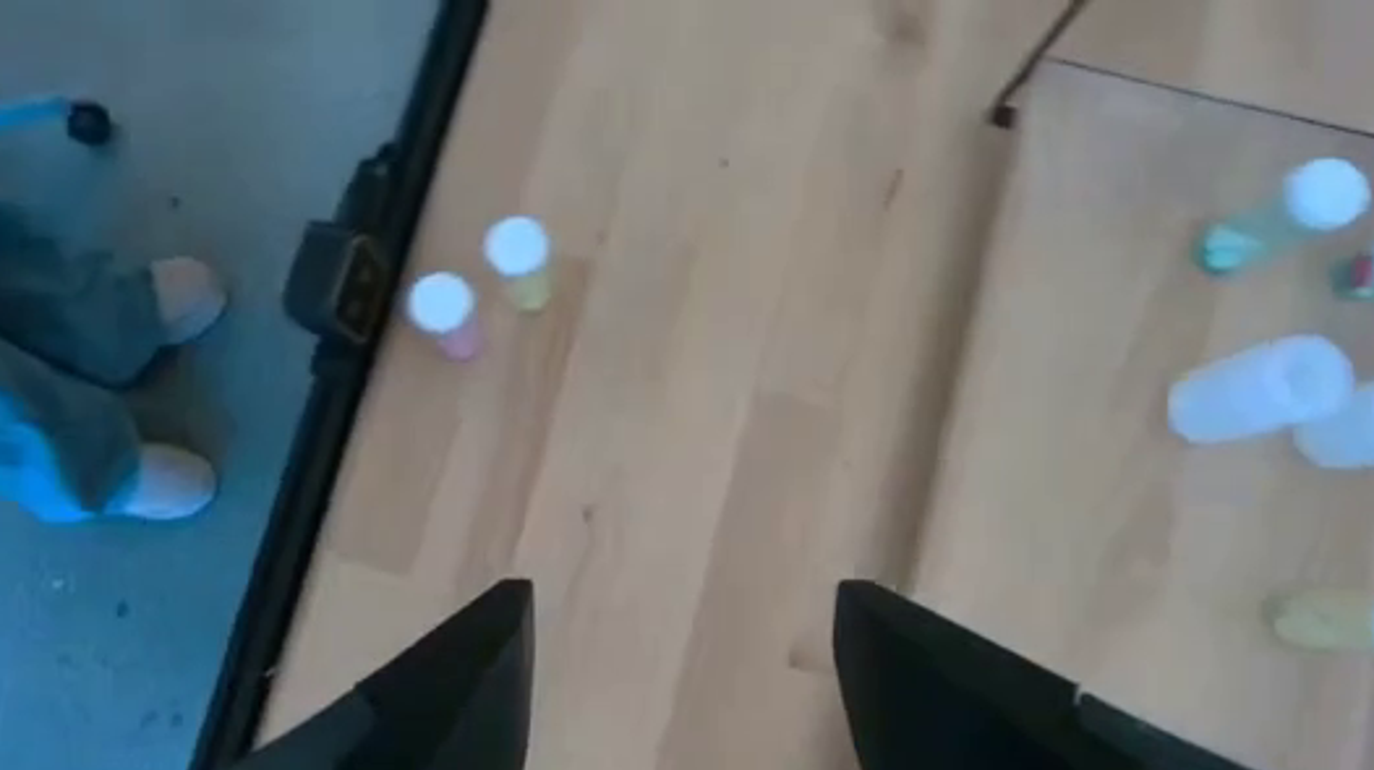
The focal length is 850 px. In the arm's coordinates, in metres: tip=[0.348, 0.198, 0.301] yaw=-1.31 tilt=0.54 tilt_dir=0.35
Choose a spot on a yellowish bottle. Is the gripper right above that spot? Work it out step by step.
Yellowish bottle: pixel (1343, 622)
Where the gripper would land: (656, 616)
Offset right in the image: about 0.266 m
Offset up in the image: about -0.001 m
Image right, in the arm's axes = (cos(yaw), sin(yaw)) = (cos(-1.31), sin(-1.31)) = (0.258, -0.966)
Image up, in the arm's axes = (-sin(yaw), cos(yaw)) = (0.966, 0.258)
Move = offset right * image right + offset up * image up = 0.266 * (0.258, -0.966) + (-0.001) * (0.966, 0.258) = (0.068, -0.257) m
Target = tip + move = (0.348, 0.198) + (0.068, -0.257) = (0.416, -0.059) m
Length of the move = sqrt(0.068^2 + (-0.257)^2) = 0.266 m
Lined up (within 0.02 m)? 0.266 >= 0.02, so no
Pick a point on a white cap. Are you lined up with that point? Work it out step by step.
White cap: pixel (1325, 186)
Where the gripper would land: (656, 616)
Offset right in the image: about 0.260 m
Offset up in the image: about 0.167 m
Image right, in the arm's axes = (cos(yaw), sin(yaw)) = (cos(-1.31), sin(-1.31)) = (0.258, -0.966)
Image up, in the arm's axes = (-sin(yaw), cos(yaw)) = (0.966, 0.258)
Move = offset right * image right + offset up * image up = 0.260 * (0.258, -0.966) + 0.167 * (0.966, 0.258) = (0.228, -0.208) m
Target = tip + move = (0.348, 0.198) + (0.228, -0.208) = (0.576, -0.010) m
Length of the move = sqrt(0.228^2 + (-0.208)^2) = 0.309 m
Lined up (within 0.02 m)? 0.309 >= 0.02, so no
